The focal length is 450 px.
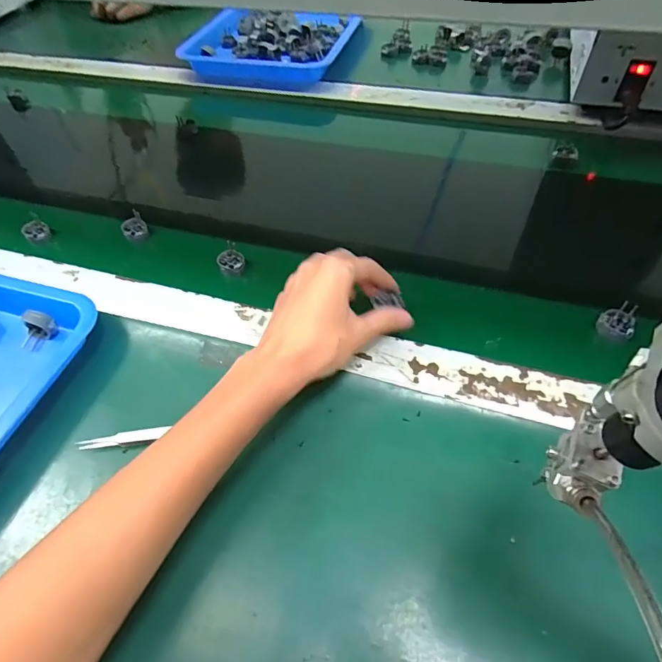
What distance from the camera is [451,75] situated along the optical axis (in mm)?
740

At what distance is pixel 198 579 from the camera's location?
28.4 cm

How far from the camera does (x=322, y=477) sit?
32.4cm

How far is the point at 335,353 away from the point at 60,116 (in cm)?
126.5

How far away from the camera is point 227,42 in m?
0.812

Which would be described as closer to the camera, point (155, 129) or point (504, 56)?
point (504, 56)

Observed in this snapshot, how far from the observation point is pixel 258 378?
29.2 cm

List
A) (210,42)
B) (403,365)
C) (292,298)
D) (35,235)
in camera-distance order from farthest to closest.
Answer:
(210,42)
(35,235)
(403,365)
(292,298)

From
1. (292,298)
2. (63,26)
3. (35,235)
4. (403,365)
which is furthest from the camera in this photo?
(63,26)

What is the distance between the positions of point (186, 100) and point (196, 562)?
3.807 ft

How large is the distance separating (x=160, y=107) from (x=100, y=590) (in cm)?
123.8

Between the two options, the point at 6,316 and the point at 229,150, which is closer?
the point at 6,316

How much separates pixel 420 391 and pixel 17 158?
1.211 m

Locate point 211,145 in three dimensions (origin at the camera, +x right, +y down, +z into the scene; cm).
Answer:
(-31.2, -48.4, 117.7)

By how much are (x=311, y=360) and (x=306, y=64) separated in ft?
2.050

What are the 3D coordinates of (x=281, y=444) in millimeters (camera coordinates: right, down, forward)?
(-37, 86, 339)

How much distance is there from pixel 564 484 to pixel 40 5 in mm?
1432

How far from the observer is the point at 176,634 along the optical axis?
0.875 ft

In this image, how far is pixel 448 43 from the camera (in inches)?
30.10

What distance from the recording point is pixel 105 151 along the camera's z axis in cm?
135.3

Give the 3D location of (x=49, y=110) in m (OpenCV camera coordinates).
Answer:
(-0.718, -0.563, 1.146)

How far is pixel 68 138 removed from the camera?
1229 mm

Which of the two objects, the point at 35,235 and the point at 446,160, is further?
the point at 446,160
